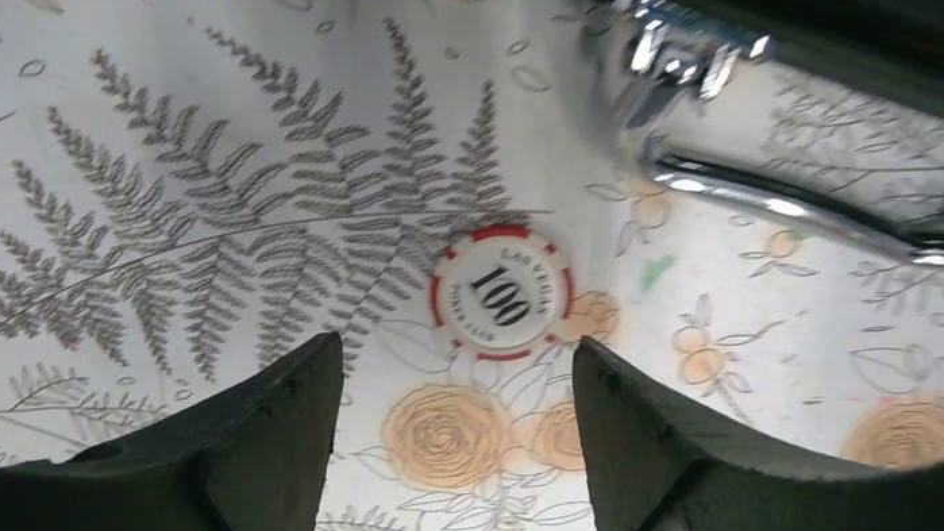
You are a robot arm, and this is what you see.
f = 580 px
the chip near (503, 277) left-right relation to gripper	right
